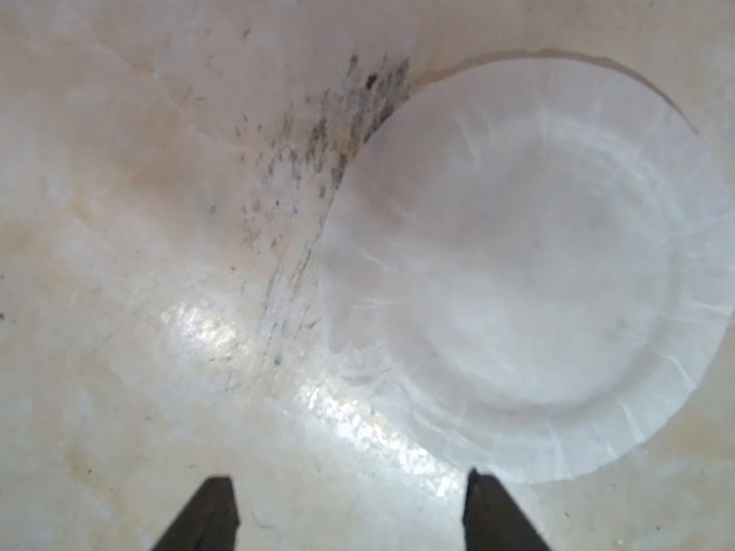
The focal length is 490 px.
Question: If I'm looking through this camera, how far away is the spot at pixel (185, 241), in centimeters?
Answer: roughly 14.4 cm

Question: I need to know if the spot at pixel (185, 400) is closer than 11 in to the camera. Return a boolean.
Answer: true

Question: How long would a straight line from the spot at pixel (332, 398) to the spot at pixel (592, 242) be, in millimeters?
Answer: roughly 90 mm

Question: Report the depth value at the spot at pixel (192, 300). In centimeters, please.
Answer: roughly 14.9 cm

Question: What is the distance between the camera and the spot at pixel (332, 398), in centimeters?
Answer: roughly 15.9 cm

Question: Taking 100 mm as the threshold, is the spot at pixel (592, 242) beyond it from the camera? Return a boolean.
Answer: true

